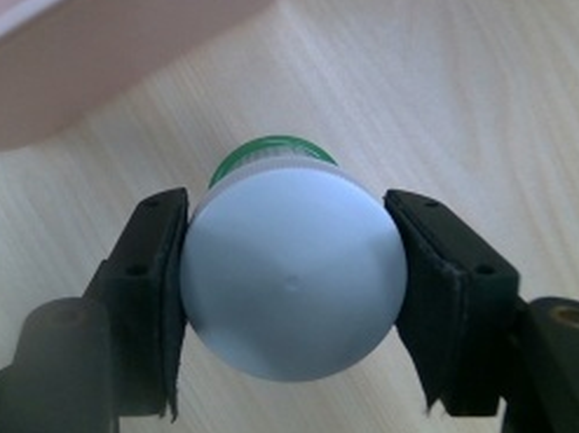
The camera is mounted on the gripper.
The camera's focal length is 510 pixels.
Q1. Camera distance of the desk at (568, 59)? Roughly is fine. Reply in plain English.
A1. 0.22 metres.

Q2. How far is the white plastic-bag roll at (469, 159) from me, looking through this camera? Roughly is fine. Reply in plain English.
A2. I can't tell, because I don't see any white plastic-bag roll.

Q3. Where in the image do you see a small white bottle, and how far from the camera (in m)?
A3. (289, 275), 0.08 metres

